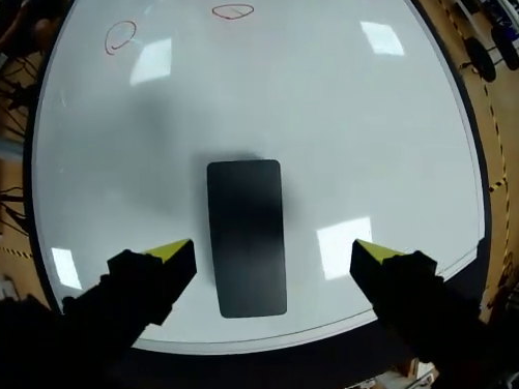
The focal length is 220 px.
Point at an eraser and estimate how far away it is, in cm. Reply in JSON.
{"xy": [247, 235], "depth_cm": 13.2}
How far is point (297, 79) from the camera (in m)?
0.187
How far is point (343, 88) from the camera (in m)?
0.188
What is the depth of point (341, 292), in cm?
16.3
